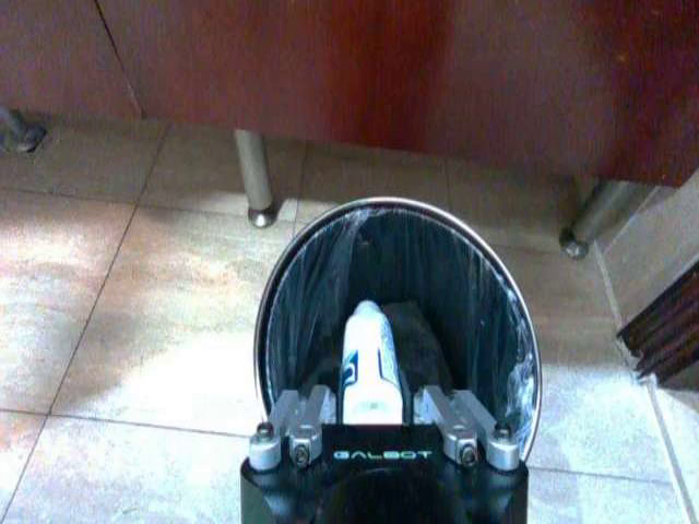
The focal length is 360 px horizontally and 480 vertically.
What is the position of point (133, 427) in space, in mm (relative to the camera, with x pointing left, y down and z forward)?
(316, 171, 512)

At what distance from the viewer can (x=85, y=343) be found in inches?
22.11

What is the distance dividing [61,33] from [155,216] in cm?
28.6

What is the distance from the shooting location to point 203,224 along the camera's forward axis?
671 mm

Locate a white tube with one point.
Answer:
(368, 361)

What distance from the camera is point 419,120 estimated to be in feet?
1.537

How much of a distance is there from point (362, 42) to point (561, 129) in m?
0.276

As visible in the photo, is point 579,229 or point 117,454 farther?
point 579,229

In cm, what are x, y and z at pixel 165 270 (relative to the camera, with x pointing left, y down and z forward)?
(32.9, 0.1, 62.5)

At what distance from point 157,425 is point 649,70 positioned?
2.371 feet

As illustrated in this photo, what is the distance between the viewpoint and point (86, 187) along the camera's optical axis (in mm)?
695

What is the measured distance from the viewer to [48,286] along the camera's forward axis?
59.9 cm

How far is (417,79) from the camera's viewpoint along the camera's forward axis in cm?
43.2

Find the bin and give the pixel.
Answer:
(295, 284)

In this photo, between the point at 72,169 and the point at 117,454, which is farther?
the point at 72,169

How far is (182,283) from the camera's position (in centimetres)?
61.6

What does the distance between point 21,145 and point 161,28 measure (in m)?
0.541

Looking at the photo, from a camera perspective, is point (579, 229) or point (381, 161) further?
point (381, 161)

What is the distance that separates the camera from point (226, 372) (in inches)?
21.81
